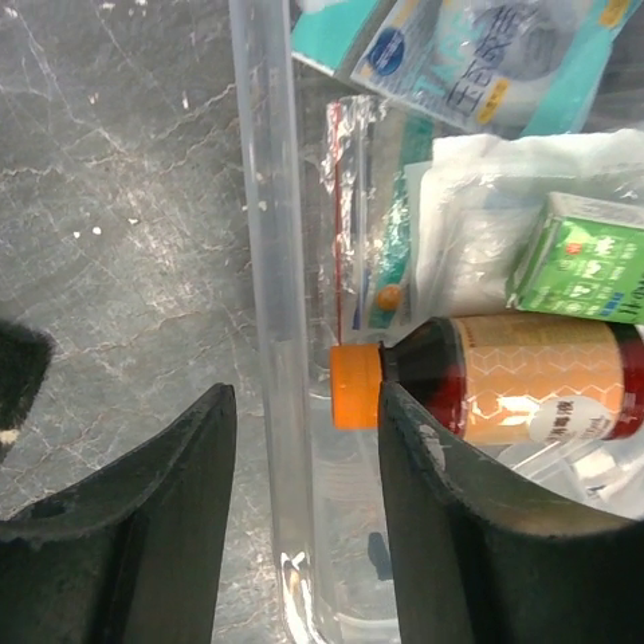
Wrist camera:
Query: If a loop walks image rows from top to bottom, which of the thin white packet @ 490,177 or the lid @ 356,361 does it hit last?
Result: the lid
Query: Which side of the thin white packet @ 490,177, left or right as the camera sees it, would you poke so that it slides farther from the lid?
Result: left
Query: Which way in the image would the thin white packet @ 490,177 need to slide to cover the lid, left or right?
Result: left
